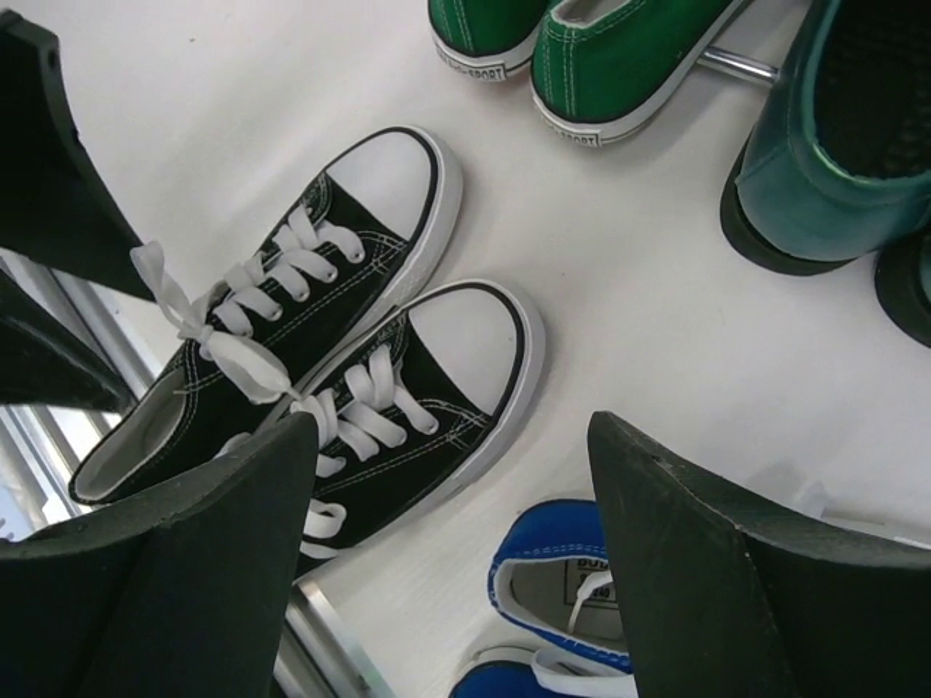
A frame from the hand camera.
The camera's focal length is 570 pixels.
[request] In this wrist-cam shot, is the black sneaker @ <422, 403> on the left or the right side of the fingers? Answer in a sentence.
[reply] The black sneaker @ <422, 403> is positioned to the gripper's left.
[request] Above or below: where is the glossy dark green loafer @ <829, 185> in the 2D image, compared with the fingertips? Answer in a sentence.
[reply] In the 2D image, the glossy dark green loafer @ <829, 185> is above the fingertips.
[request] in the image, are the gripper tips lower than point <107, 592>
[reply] No.
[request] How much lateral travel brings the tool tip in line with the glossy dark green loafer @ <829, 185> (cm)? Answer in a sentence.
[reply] Taken left-right from the claw, the glossy dark green loafer @ <829, 185> is located 13 cm right.
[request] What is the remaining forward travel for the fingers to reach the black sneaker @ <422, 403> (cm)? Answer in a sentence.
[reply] In the gripper's forward direction, the gap from the tips to the black sneaker @ <422, 403> measures 8 cm.
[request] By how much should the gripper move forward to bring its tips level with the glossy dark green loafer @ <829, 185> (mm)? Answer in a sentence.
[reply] Along the gripper's pointing direction, the glossy dark green loafer @ <829, 185> lies ahead of the fingertips by 95 mm.
